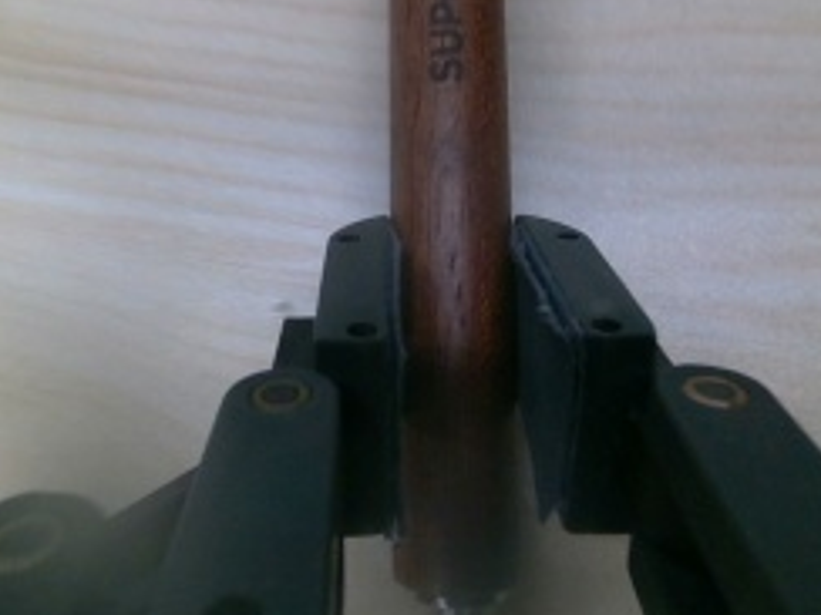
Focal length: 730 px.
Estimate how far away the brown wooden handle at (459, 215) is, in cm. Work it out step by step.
Physical span ≈ 1.4 cm
Edge pixels: (395, 217), (509, 215)
Span in the image = √((509 − 395)² + (217 − 215)²) = 114 px
Depth = focal length × physical span / span in the image = 730 × 1.4 / 114 = 9.0 cm
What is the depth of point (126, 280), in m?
0.12
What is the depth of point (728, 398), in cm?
6.9
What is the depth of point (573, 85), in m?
0.12
